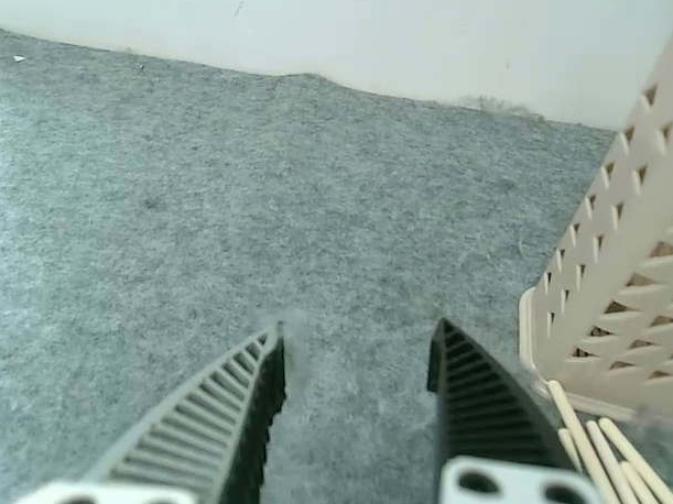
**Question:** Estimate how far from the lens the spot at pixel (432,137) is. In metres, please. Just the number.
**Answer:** 0.353

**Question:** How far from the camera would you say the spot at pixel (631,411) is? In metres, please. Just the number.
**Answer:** 0.225

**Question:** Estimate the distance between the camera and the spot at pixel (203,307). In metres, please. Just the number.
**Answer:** 0.246

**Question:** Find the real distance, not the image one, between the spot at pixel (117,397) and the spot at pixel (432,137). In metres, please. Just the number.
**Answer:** 0.257

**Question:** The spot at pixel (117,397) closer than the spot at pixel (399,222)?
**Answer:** Yes

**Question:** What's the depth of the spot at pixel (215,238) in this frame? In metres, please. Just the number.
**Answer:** 0.276

